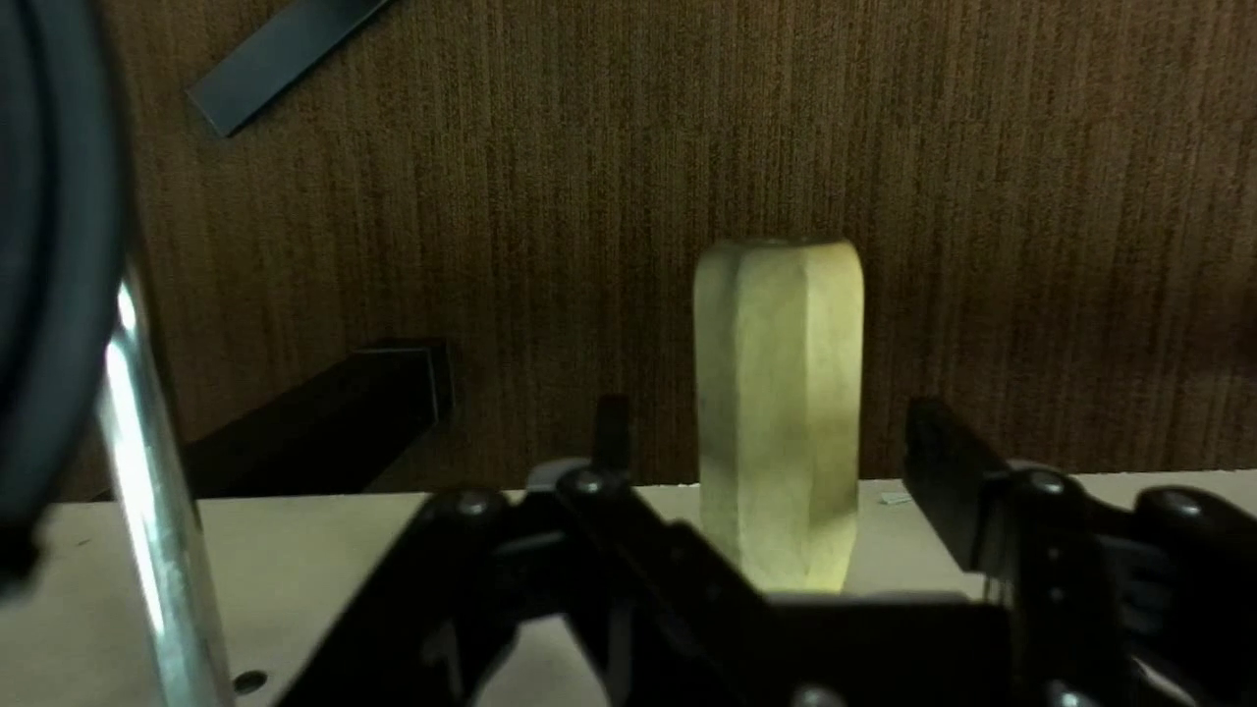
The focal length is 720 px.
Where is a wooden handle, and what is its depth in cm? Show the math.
Position in the image: (782, 403)
Endpoints: (697, 416), (859, 416)
Size in pixels = 859 - 697 = 162 px
Real size ≈ 3.2 cm
Depth = focal length * real size / size in pixels = 720 * 3.2 / 162 = 14.2 cm
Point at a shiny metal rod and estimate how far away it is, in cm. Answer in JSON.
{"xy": [162, 512], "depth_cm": 16.7}
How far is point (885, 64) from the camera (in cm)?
90.6
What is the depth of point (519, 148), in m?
0.95
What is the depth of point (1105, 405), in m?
1.01
